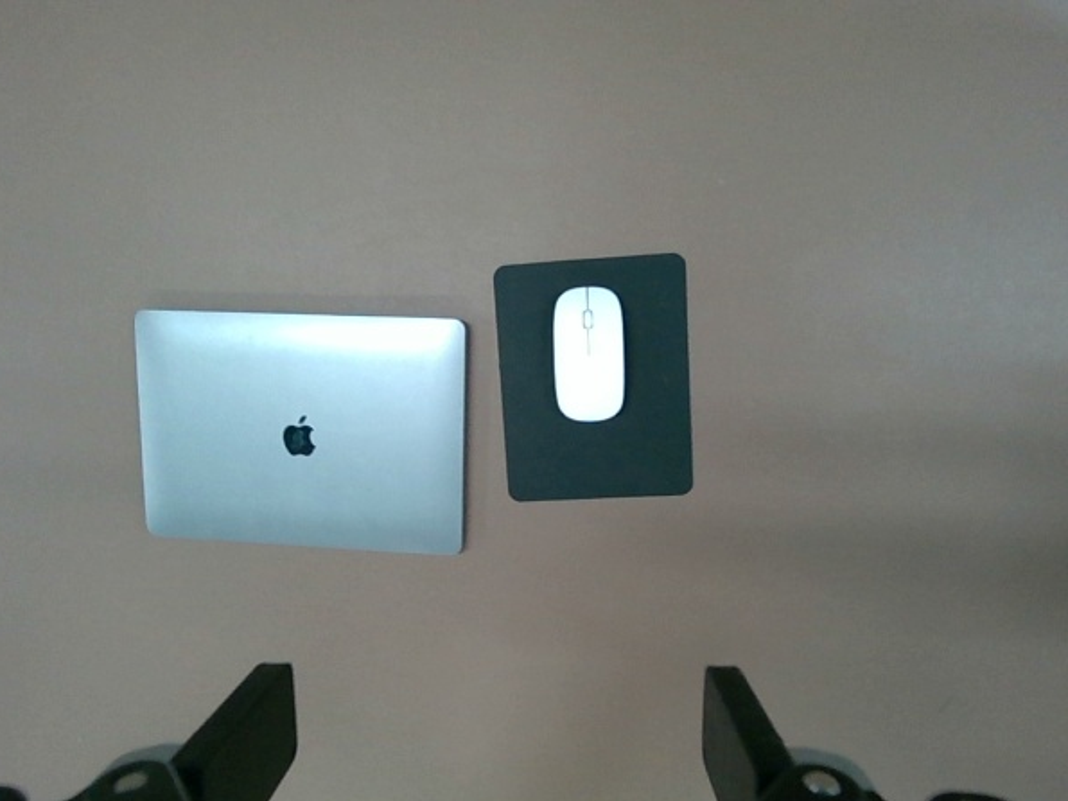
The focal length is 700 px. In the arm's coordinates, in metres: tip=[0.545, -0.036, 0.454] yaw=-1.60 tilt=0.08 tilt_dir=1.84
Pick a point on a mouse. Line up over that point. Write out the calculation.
Mouse: at (586, 315)
Going straight down, the gripper lands at: (572, 450)
Error right in the image ≈ 0.014 m
Error up in the image ≈ 0.116 m
Image right, in the arm's axes = (cos(yaw), sin(yaw)) = (cos(-1.60), sin(-1.60)) = (-0.029, -1.000)
Image up, in the arm's axes = (-sin(yaw), cos(yaw)) = (1.000, -0.029)
Move = error right · image right + error up · image up = 0.014 · (-0.029, -1.000) + 0.116 · (1.000, -0.029) = (0.116, -0.017) m
New position = tip + move = (0.545, -0.036) + (0.116, -0.017) = (0.661, -0.053) m
Distance to move = √(0.116² + (-0.017)²) = 0.117 m
Lined up to begin with (within 0.02 m)? 0.117 ≥ 0.02, so no
